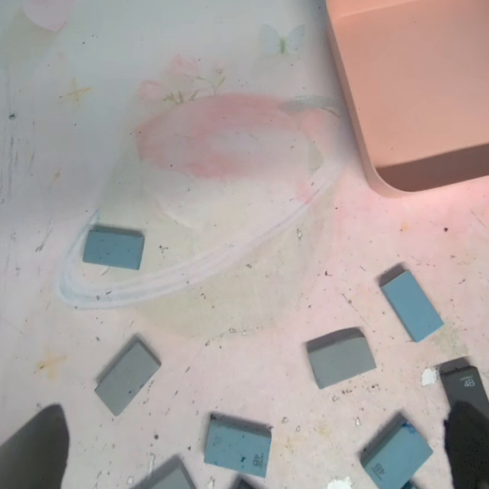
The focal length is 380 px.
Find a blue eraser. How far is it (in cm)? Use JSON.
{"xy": [411, 305], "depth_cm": 28.8}
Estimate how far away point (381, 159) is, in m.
0.32
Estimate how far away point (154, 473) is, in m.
0.28
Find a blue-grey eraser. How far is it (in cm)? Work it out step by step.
Pixel: (240, 444)
Opposite edges: (207, 438), (269, 453)
Size in pixels = sqrt((269 - 207)^2 + (453 - 438)^2) = 64 px
Actual size: about 4.4 cm
Depth = focal length * actual size / size in pixels = 380 * 4.4 / 64 = 26.1 cm
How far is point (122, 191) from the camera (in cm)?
32.7
